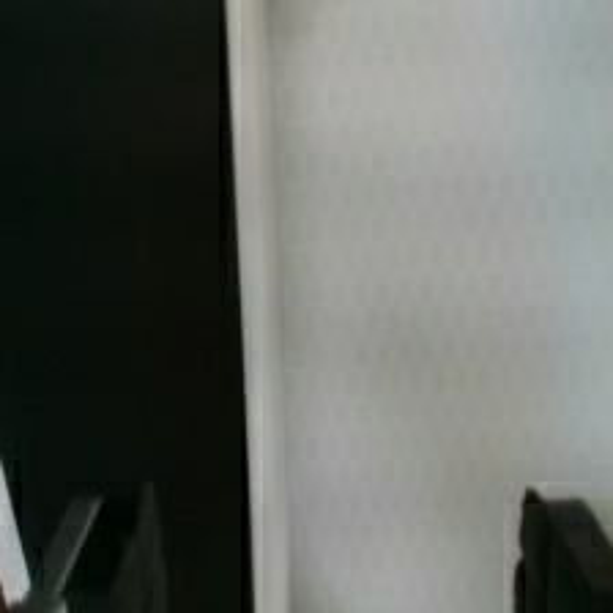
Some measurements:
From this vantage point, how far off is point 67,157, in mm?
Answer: 143 millimetres.
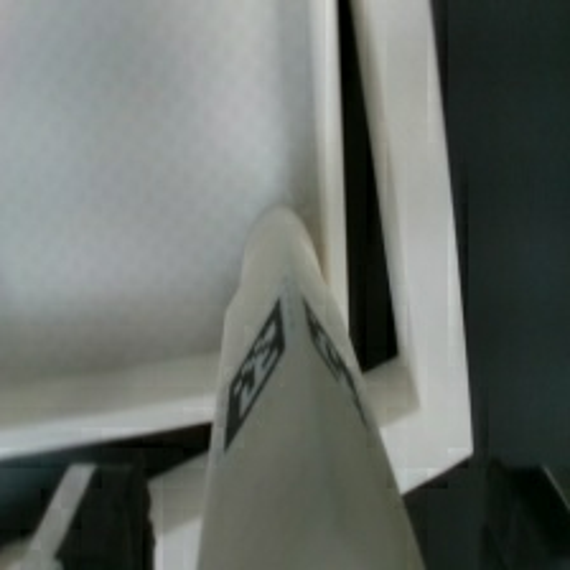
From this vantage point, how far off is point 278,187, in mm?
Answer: 175 millimetres.
